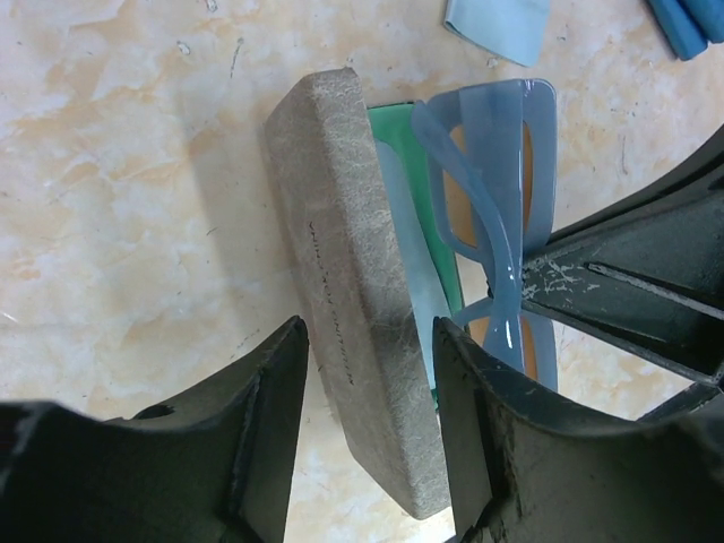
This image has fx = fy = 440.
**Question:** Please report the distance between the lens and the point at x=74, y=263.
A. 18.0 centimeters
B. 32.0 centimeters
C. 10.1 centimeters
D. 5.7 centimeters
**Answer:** A. 18.0 centimeters

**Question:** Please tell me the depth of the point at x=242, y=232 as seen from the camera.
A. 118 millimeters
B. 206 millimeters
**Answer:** B. 206 millimeters

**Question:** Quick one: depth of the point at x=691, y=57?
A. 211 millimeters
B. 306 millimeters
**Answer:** B. 306 millimeters

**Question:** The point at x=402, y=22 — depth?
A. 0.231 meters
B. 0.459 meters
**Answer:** A. 0.231 meters

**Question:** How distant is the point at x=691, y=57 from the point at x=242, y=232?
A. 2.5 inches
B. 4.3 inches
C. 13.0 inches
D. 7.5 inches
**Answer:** C. 13.0 inches

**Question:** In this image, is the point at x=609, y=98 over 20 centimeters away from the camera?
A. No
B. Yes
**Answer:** B. Yes

